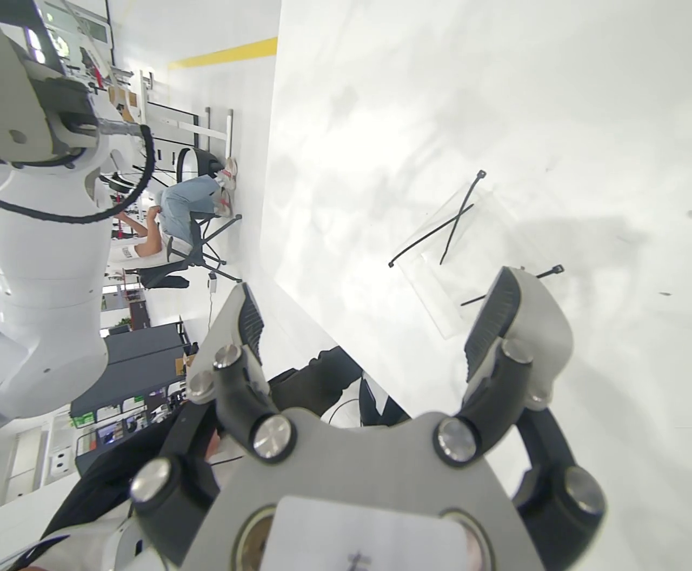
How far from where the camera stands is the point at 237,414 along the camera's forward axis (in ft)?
0.209

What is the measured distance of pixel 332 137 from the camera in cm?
33.3

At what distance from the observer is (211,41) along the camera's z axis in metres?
2.429

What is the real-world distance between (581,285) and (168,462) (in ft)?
0.752

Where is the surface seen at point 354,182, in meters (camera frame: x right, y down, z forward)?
(-0.016, -0.109, 0.311)

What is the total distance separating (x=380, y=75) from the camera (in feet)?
0.886

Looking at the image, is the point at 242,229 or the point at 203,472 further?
the point at 242,229

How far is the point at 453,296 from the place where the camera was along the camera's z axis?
232 mm

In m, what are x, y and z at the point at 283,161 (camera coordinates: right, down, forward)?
(-0.149, -0.188, 0.427)

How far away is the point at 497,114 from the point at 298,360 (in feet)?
6.685

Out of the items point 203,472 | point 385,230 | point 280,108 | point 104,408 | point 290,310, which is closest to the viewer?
point 203,472

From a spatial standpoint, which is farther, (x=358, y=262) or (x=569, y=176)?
(x=358, y=262)

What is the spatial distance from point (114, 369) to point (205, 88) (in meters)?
4.184

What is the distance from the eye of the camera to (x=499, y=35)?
7.48 inches

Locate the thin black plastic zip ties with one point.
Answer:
(428, 234)

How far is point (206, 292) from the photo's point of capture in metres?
3.622

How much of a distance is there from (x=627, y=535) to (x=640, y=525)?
1.3 cm

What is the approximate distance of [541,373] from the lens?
72 mm
